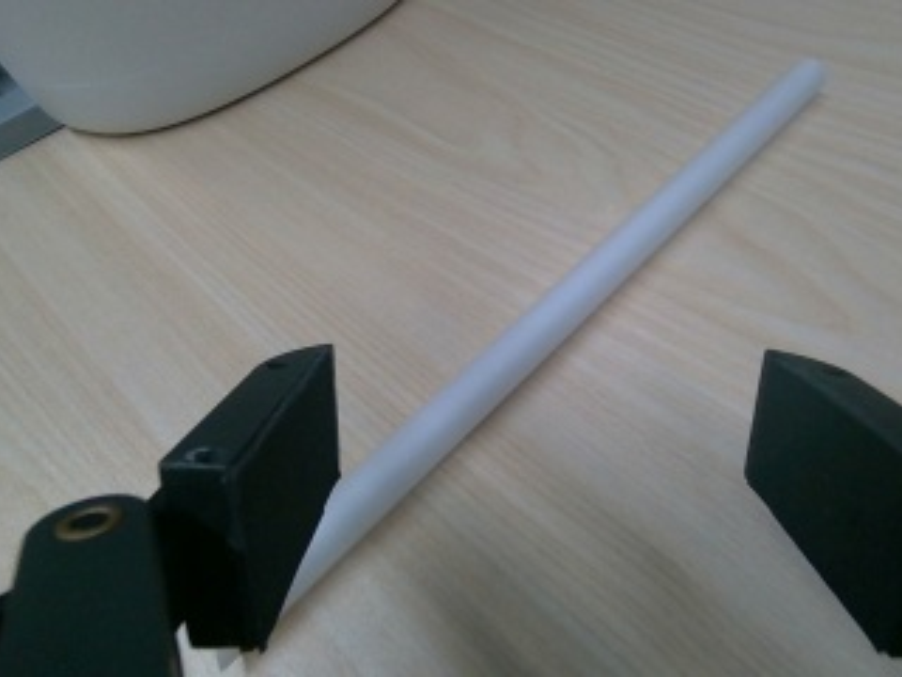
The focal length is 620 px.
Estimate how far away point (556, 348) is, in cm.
15.1
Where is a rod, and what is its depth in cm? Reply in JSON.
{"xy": [367, 495], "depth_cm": 12.8}
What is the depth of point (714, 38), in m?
0.23
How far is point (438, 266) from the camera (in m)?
0.17
